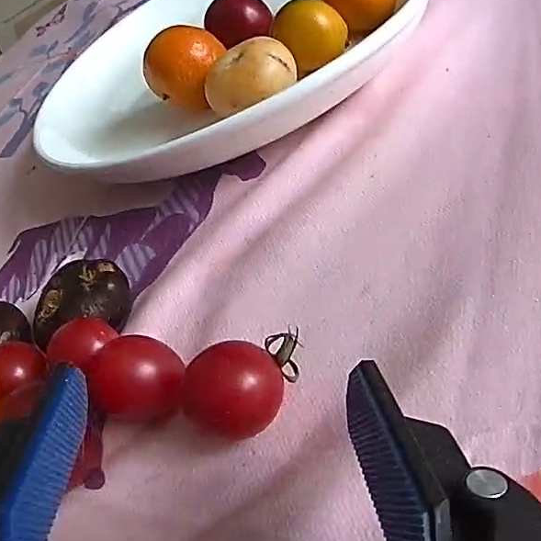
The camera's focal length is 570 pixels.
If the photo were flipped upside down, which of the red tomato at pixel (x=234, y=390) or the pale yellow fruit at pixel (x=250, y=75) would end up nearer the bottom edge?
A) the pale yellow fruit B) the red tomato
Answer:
A) the pale yellow fruit
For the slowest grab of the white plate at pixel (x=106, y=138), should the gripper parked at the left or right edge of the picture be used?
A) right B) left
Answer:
A) right
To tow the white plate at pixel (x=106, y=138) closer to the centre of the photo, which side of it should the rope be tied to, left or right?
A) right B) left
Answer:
A) right
